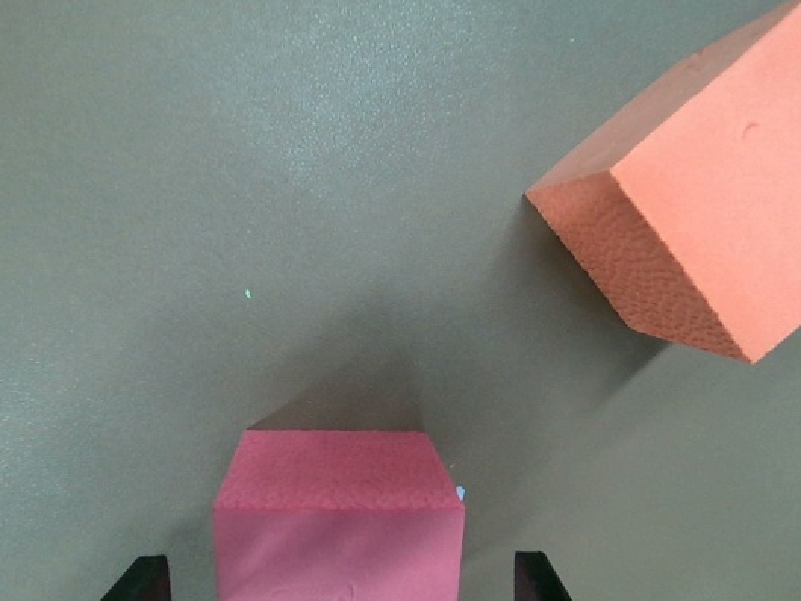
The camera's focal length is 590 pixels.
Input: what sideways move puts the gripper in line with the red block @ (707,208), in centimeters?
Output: To line the gripper up with the red block @ (707,208), it needs to move 8.4 centimeters right.
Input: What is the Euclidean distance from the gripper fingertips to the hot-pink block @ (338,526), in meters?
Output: The gap from the gripper tips to the hot-pink block @ (338,526) is around 0.038 meters.
